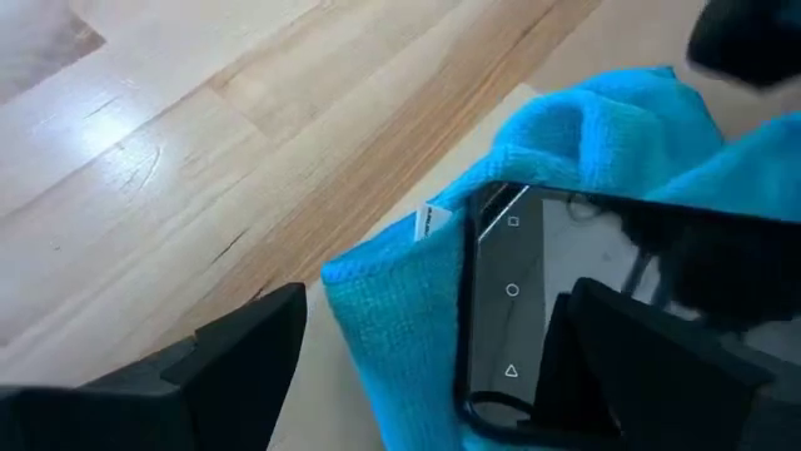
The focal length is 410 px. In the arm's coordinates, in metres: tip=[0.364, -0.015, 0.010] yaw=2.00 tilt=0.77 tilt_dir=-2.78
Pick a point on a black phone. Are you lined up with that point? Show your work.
Black phone: at (513, 295)
Going straight down, the gripper lands at: (438, 304)
Error right in the picture ≈ 0.021 m
Error up in the picture ≈ 0.003 m
Picture right, in the arm's axes = (cos(yaw), sin(yaw)) = (cos(2.00), sin(2.00)) = (-0.416, 0.909)
Picture up, in the arm's axes = (-sin(yaw), cos(yaw)) = (-0.909, -0.416)
Move = error right × picture right + error up × picture up = 0.021 × (-0.416, 0.909) + 0.003 × (-0.909, -0.416) = (-0.011, 0.018) m
Target = tip + move = (0.364, -0.015) + (-0.011, 0.018) = (0.353, 0.003) m
Length of the move = √((-0.011)² + 0.018²) = 0.021 m
Lined up (within 0.02 m)? 0.021 ≥ 0.02, so no
